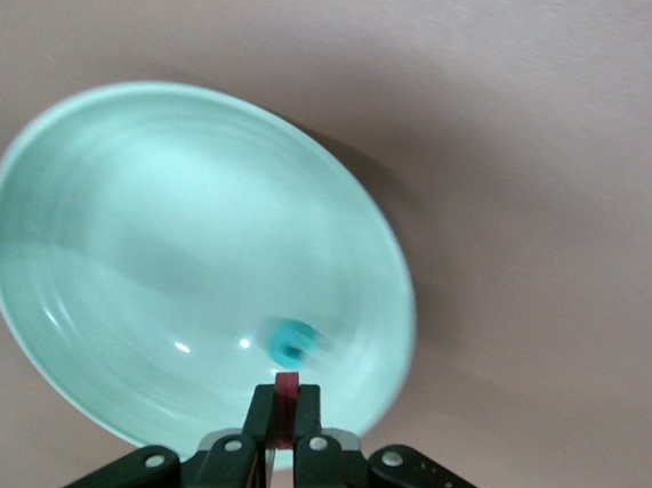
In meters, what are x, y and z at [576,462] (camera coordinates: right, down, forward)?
(0.131, 0.115, 0.235)

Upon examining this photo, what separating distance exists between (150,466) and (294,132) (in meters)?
0.113

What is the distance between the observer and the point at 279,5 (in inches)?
6.44

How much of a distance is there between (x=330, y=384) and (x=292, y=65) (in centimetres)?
15.1

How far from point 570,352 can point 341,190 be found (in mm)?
133

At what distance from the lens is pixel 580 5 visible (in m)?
0.151

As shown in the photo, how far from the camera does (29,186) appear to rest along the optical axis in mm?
187

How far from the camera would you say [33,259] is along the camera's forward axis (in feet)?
0.680

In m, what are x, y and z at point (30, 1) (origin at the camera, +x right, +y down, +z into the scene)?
(-0.120, -0.099, 0.175)

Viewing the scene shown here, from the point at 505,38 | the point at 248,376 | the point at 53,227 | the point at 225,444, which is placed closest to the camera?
the point at 225,444

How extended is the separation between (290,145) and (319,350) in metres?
0.104

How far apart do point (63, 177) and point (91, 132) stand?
29mm

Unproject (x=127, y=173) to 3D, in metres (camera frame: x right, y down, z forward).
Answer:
(-0.088, -0.031, 0.193)

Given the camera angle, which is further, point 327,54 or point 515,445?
point 515,445

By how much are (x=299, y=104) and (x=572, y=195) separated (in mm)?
115

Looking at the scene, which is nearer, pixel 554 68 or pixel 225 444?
pixel 225 444

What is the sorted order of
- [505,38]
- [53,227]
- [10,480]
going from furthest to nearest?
1. [10,480]
2. [53,227]
3. [505,38]

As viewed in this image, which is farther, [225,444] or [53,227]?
[53,227]

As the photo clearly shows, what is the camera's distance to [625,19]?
151mm

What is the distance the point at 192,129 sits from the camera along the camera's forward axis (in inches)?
7.03

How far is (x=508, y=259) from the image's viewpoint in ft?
0.634

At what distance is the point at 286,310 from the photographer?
214 millimetres

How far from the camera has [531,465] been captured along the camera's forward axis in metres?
0.240
